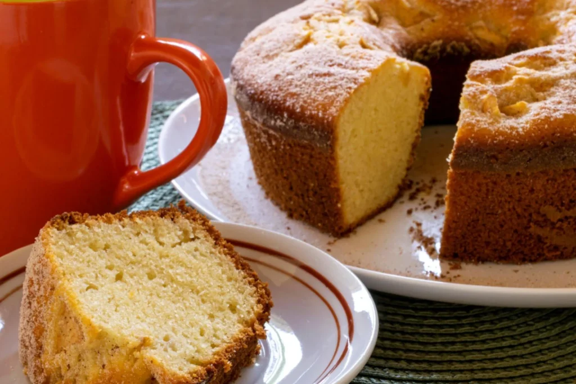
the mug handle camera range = 48.4 cm
